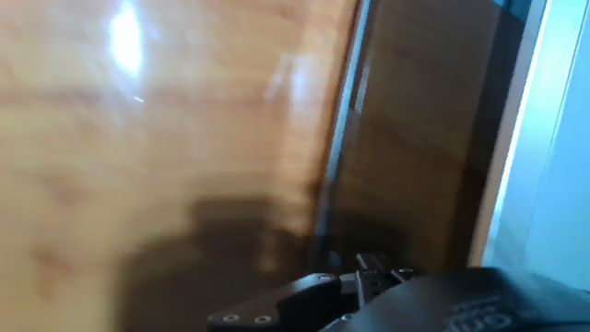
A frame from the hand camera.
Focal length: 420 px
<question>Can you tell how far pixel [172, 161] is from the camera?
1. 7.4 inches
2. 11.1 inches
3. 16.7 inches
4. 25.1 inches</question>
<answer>3. 16.7 inches</answer>
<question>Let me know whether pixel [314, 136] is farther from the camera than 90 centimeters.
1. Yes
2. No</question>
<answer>2. No</answer>
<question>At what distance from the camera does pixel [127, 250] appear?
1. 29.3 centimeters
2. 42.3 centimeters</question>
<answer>2. 42.3 centimeters</answer>
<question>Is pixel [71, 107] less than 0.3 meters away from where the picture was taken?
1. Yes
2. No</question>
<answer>2. No</answer>
